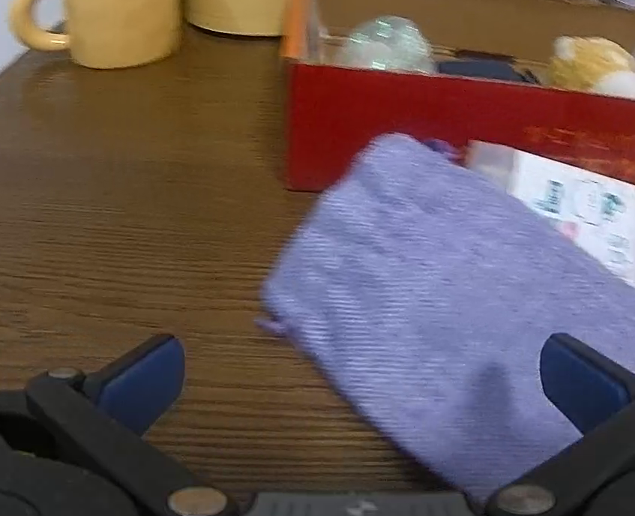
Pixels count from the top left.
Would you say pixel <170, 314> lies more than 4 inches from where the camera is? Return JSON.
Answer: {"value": true}
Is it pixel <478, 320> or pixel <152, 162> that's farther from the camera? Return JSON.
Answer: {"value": "pixel <152, 162>"}
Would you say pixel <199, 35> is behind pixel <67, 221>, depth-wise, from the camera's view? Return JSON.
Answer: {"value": true}
